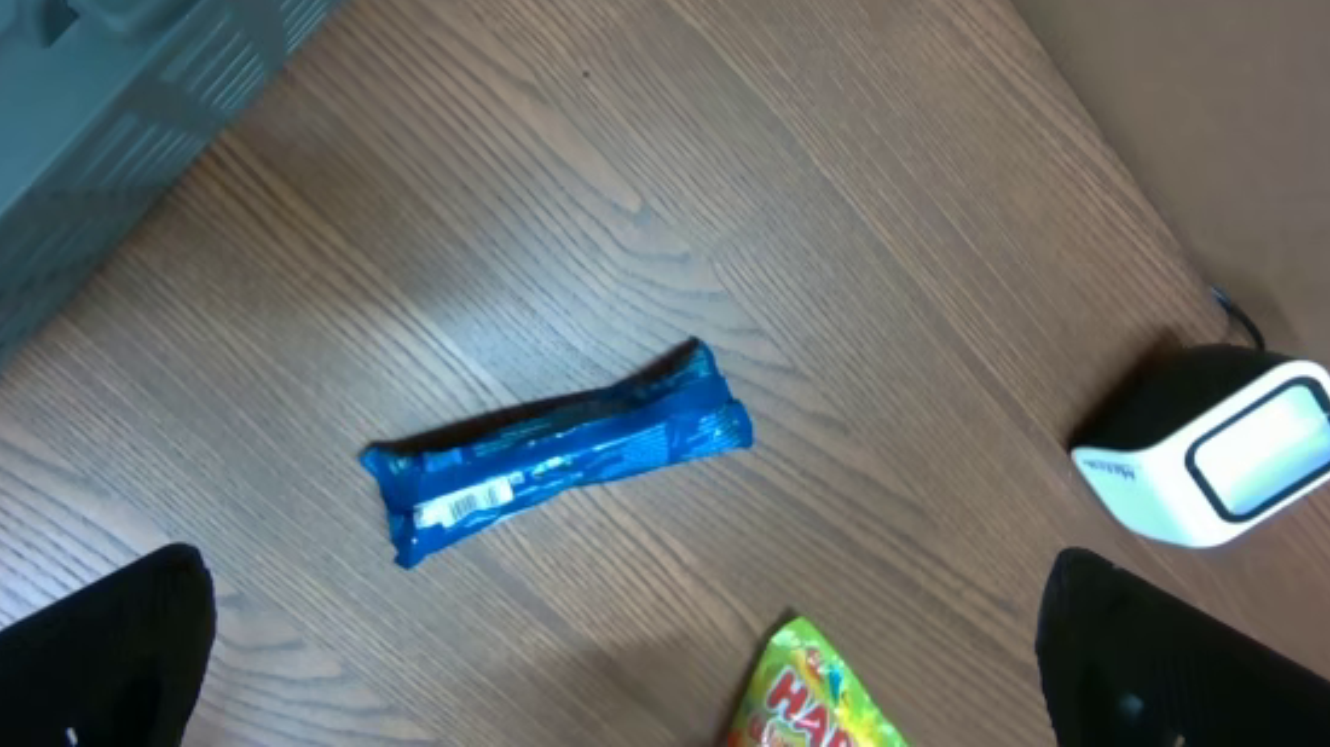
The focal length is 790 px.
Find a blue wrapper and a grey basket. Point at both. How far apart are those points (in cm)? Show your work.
Blue wrapper: at (668, 419), depth ≈ 40.2 cm
Grey basket: at (8, 165), depth ≈ 16.2 cm
Gap in the image plane ≈ 17.5 cm
Depth gap = 40.2 - 16.2 = 24.0 cm
Total distance = √(gap in the image plane² + depth gap²) = √(17.5² + 24.0²) = 29.7 cm
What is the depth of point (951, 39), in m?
0.465
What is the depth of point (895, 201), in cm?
46.5
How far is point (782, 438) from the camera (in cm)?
45.9
